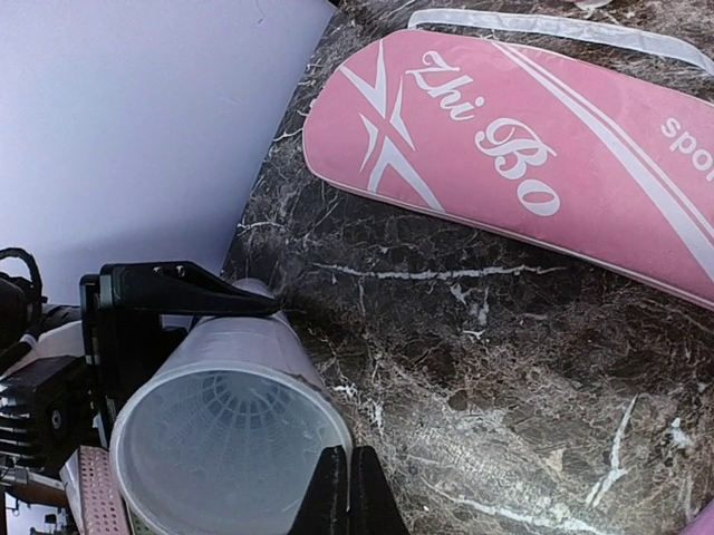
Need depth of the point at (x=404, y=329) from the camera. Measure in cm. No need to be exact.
Roughly 32 cm.
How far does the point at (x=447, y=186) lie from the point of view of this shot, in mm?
Roughly 311 mm.
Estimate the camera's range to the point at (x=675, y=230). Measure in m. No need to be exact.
Roughly 0.17 m.
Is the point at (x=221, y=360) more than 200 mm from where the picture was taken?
No.
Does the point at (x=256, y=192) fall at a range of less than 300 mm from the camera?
No.
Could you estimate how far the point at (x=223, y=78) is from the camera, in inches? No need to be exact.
Roughly 24 in.
